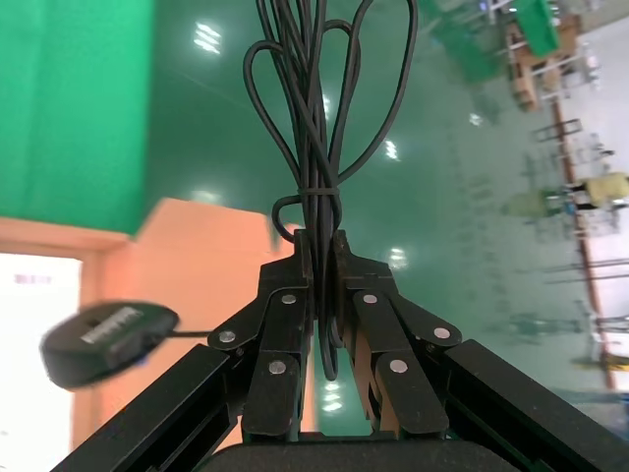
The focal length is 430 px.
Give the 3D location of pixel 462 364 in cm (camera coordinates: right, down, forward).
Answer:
(3.1, 2.7, 9.2)

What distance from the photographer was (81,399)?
1.197 feet

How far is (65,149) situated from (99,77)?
0.09 m

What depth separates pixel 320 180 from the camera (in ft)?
0.48

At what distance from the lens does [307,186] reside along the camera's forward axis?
0.15 meters

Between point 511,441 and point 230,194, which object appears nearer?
point 511,441

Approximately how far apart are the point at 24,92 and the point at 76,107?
0.04 meters

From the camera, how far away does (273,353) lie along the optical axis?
0.305 feet

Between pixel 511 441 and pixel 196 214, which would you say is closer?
pixel 511 441

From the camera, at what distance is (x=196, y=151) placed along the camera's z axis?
50.8 centimetres

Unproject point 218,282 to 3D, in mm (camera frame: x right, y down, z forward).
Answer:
(-97, 47, 429)

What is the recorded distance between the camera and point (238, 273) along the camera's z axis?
1.475 feet

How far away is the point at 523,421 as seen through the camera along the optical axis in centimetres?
7.9

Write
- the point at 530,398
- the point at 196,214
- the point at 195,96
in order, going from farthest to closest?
the point at 195,96 → the point at 196,214 → the point at 530,398

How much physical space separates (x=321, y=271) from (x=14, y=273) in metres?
0.32

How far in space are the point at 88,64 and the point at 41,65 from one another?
48 millimetres

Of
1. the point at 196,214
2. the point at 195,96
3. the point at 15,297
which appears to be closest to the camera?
the point at 15,297

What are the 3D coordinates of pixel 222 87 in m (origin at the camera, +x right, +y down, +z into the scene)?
(-0.122, -0.197, 0.564)

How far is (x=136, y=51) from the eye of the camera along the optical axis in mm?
473

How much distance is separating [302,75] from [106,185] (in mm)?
341

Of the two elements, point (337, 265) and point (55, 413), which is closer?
point (337, 265)

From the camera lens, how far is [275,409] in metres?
0.08

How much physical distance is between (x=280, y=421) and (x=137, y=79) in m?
0.48
